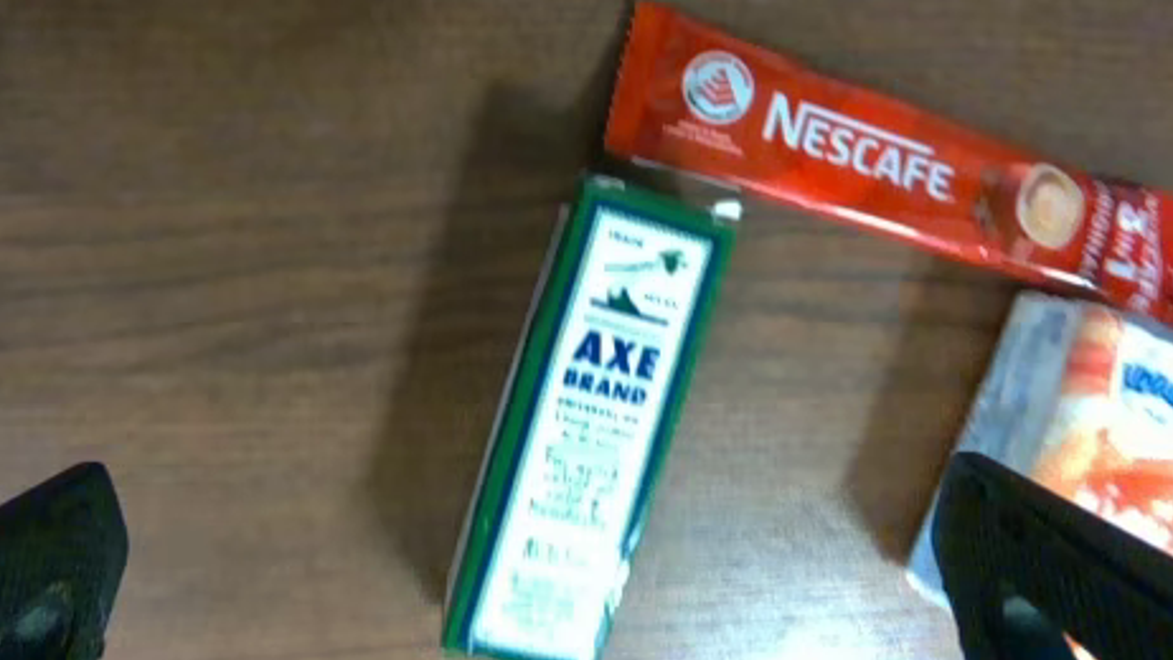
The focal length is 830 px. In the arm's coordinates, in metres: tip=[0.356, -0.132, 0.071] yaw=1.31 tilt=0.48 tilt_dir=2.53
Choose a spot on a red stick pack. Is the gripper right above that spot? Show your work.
Red stick pack: pixel (727, 118)
Spot straight below the gripper: (462, 367)
Error right in the picture ~ 0.054 m
Error up in the picture ~ 0.054 m
Picture right, in the arm's axes = (cos(yaw), sin(yaw)) = (cos(1.31), sin(1.31)) = (0.258, 0.966)
Picture up, in the arm's axes = (-sin(yaw), cos(yaw)) = (-0.966, 0.258)
Move = error right * picture right + error up * picture up = 0.054 * (0.258, 0.966) + 0.054 * (-0.966, 0.258) = (-0.038, 0.066) m
Goal = tip + move = (0.356, -0.132) + (-0.038, 0.066) = (0.318, -0.066) m
Distance to move = sqrt((-0.038)**2 + 0.066**2) = 0.076 m
Lined up (within 0.02 m)? 0.076 >= 0.02, so no
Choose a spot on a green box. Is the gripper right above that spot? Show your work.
Green box: pixel (630, 275)
Spot straight below the gripper: (462, 367)
Error right in the picture ~ 0.029 m
Error up in the picture ~ 0.021 m
Picture right, in the arm's axes = (cos(yaw), sin(yaw)) = (cos(1.31), sin(1.31)) = (0.258, 0.966)
Picture up, in the arm's axes = (-sin(yaw), cos(yaw)) = (-0.966, 0.258)
Move = error right * picture right + error up * picture up = 0.029 * (0.258, 0.966) + 0.021 * (-0.966, 0.258) = (-0.013, 0.033) m
Goal = tip + move = (0.356, -0.132) + (-0.013, 0.033) = (0.343, -0.099) m
Distance to move = sqrt((-0.013)**2 + 0.033**2) = 0.035 m
Lined up (within 0.02 m)? 0.035 >= 0.02, so no
